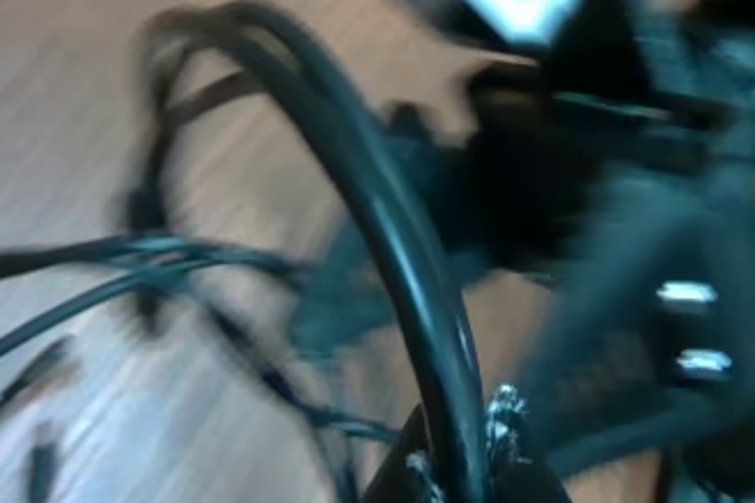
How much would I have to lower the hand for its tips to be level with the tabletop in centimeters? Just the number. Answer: 36.2
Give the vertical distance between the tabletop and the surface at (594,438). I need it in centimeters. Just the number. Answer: 31.2
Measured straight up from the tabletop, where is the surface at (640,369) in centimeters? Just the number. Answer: 32.0
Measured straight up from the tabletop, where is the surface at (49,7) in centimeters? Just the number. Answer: 0.0
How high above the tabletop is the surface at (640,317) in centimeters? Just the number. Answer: 33.1
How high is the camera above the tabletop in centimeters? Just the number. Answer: 45.6
